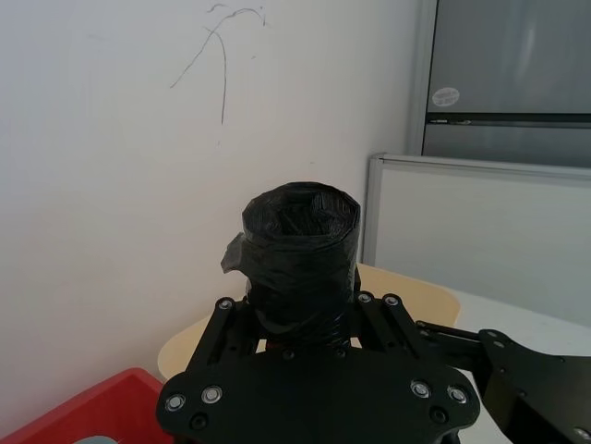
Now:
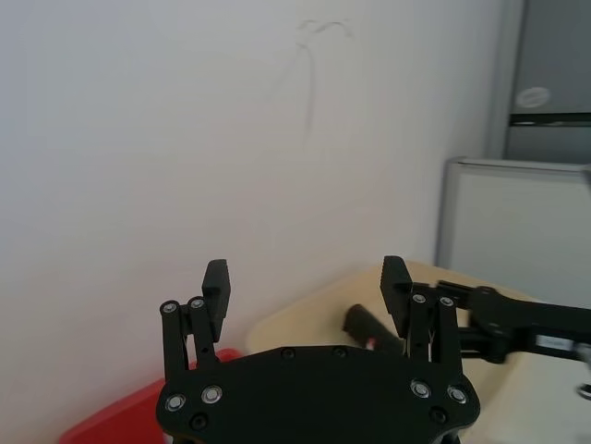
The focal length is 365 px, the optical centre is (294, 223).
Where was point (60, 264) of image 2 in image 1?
out of view
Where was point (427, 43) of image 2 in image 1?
[346, 38]
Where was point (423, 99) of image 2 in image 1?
[344, 95]
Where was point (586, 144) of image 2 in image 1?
[491, 142]
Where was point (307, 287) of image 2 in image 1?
[229, 292]
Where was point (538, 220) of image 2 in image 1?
[453, 214]
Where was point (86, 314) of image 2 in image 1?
out of view
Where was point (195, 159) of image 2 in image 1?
[85, 157]
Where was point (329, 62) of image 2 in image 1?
[243, 52]
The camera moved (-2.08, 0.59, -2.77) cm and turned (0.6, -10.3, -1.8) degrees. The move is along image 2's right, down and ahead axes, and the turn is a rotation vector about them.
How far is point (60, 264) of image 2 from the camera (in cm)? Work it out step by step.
Match in image 1: out of view, so can't triangulate
Depth ≈ 31.1 cm
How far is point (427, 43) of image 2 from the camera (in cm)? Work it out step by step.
Match in image 1: (346, 38)
Lens distortion: small
Without the rotation = (346, 38) rotated by (-0.6, 10.3, 1.8) degrees = (421, 37)
Parallax in x = 421 − 427 = -6 px, too small to triangulate
Depth ≈ 59.2 cm
